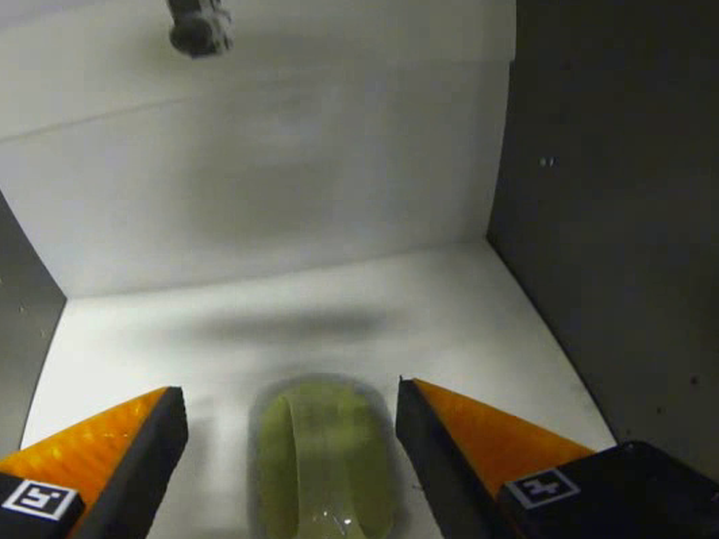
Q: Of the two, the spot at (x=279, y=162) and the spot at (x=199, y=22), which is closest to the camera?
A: spot at (x=199, y=22)
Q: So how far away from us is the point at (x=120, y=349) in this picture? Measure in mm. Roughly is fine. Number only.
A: 266
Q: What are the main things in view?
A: Orange and black gripper fingers, square markers, a greenish object, white surface, pale and dark walls
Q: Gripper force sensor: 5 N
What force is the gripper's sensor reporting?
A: 5 N
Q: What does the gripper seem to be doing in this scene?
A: It seems to be reaching for or handling a green object on a white surface.
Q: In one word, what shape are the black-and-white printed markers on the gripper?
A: Square
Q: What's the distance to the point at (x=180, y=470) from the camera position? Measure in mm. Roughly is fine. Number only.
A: 204
